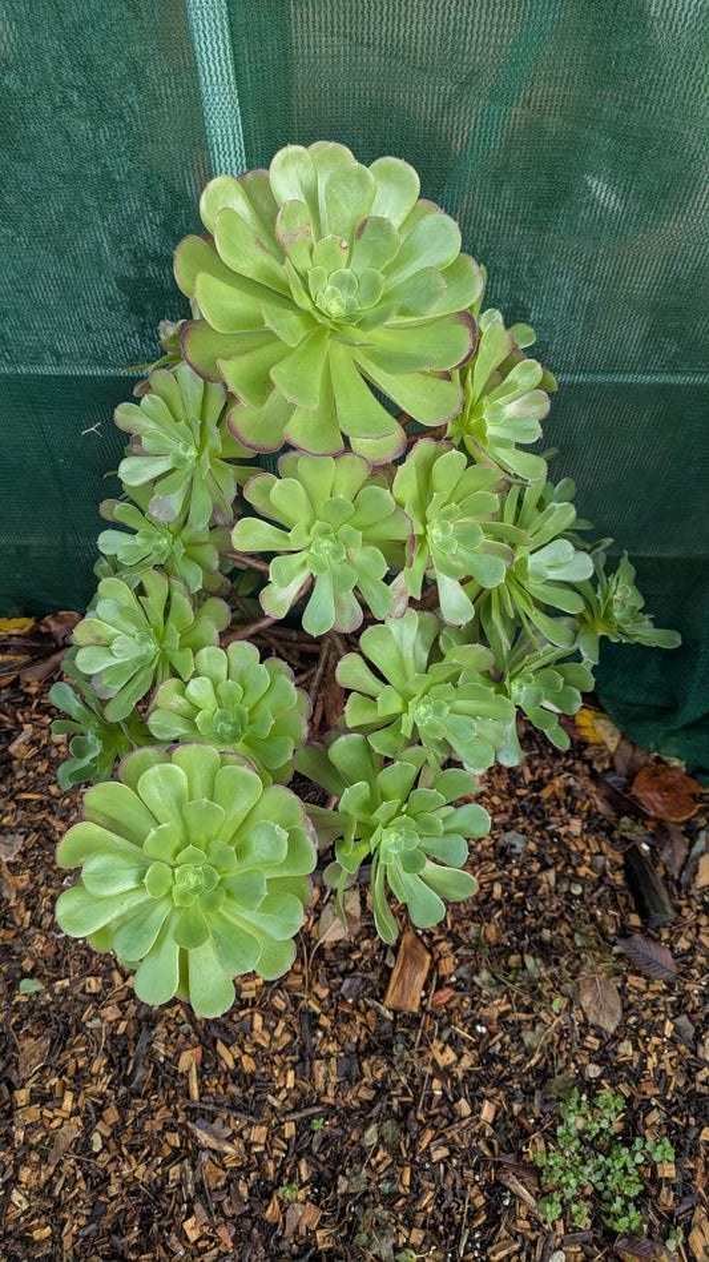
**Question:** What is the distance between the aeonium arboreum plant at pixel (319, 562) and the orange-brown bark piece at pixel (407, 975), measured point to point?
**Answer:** 16.8 inches

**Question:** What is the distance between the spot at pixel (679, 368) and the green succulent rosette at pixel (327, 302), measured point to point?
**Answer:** 18.0 inches

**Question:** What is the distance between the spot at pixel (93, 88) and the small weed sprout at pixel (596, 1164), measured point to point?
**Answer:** 35.6 inches

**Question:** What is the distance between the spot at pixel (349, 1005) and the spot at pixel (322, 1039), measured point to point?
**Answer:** 1.4 inches

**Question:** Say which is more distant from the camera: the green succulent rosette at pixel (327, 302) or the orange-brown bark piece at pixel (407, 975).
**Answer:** the orange-brown bark piece

